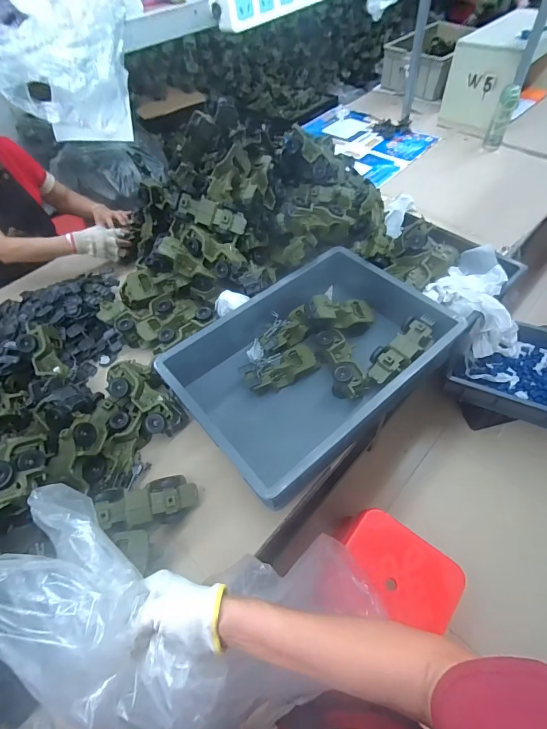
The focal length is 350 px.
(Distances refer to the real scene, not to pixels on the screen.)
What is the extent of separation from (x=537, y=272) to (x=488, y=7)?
140.9cm

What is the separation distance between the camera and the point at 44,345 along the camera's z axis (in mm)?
867

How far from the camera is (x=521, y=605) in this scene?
1360 millimetres

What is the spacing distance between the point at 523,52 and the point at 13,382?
203.3 centimetres

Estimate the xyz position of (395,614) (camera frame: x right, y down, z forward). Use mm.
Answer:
(283, 582, 772)

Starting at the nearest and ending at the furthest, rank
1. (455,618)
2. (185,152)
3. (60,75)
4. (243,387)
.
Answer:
(60,75) < (243,387) < (185,152) < (455,618)

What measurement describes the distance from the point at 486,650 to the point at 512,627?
142mm

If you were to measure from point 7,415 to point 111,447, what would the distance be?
0.711ft

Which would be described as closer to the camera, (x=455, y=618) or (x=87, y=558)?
(x=87, y=558)

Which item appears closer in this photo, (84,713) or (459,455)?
(84,713)

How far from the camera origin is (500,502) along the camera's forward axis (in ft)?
4.78

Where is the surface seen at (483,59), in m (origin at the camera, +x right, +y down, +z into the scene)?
(0.877, -1.265, 1.484)

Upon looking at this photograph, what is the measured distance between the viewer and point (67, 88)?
1.222 ft

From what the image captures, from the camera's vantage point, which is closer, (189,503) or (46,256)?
(189,503)

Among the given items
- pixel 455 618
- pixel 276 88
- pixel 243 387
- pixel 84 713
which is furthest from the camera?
pixel 276 88

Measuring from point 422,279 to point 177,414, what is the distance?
27.96 inches

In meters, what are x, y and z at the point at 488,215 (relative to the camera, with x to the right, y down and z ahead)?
(0.759, -0.523, 1.231)

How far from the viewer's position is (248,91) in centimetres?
224.4

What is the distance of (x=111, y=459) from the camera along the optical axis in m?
0.72

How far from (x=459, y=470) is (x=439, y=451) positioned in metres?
0.12

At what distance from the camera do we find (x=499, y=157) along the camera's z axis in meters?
1.43

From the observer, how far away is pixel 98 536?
1.238 ft

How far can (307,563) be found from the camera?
23.73 inches
